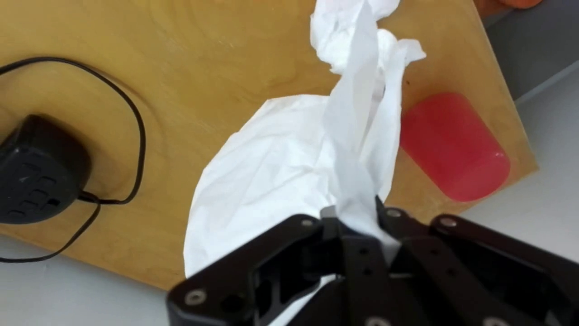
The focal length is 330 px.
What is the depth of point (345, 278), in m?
0.085
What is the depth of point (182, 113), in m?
0.287
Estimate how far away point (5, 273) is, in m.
0.339
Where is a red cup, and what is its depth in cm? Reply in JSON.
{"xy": [454, 147], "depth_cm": 28.4}
